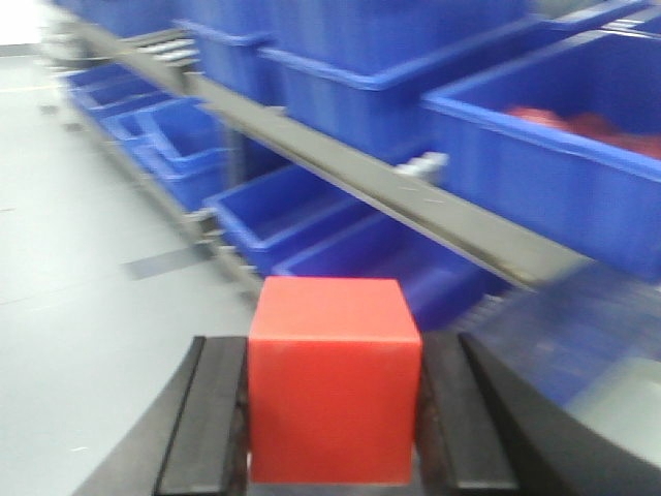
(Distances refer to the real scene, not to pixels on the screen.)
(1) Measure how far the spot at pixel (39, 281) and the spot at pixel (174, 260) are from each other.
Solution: About 45.6 centimeters.
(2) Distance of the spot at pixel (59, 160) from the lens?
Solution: About 274.2 centimeters.
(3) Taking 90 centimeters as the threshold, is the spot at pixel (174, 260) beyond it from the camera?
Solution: Yes.
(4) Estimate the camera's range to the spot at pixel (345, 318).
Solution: About 10.9 centimeters.
